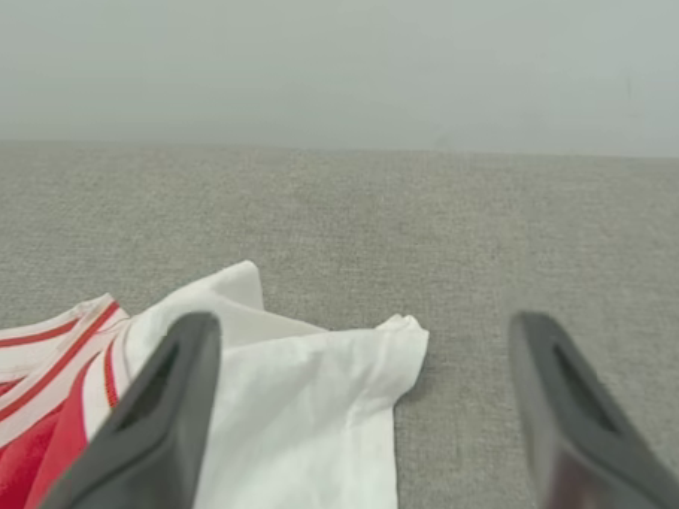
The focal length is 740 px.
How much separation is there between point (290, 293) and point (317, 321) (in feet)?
0.077

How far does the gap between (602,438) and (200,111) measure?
60.2 centimetres

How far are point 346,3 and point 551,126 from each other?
0.650ft

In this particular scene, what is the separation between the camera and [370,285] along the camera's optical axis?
0.333 metres

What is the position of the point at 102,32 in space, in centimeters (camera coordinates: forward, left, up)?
(61.6, 19.6, 18.4)

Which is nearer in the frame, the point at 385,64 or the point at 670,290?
the point at 670,290

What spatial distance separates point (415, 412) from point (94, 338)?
128 mm

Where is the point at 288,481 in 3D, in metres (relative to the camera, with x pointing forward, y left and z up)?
(0.239, 0.017, -0.075)

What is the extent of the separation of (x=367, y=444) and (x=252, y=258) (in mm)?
127

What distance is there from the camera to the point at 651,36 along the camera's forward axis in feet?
1.868

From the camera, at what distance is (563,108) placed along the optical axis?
2.004 ft

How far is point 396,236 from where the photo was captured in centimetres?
36.7

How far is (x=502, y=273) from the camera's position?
0.340m

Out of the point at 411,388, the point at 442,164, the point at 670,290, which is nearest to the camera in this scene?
the point at 411,388

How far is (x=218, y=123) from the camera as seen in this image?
25.60 inches

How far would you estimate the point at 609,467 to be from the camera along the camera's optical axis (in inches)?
3.12

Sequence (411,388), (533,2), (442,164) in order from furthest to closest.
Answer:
(533,2) → (442,164) → (411,388)

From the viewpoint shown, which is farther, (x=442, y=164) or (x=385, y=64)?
(x=385, y=64)

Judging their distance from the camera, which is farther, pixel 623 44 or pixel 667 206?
pixel 623 44

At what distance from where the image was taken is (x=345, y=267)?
345 millimetres

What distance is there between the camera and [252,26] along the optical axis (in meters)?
0.599

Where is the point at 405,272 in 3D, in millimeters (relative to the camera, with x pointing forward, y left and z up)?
(341, -31, -8)

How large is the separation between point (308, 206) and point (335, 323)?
0.101 m
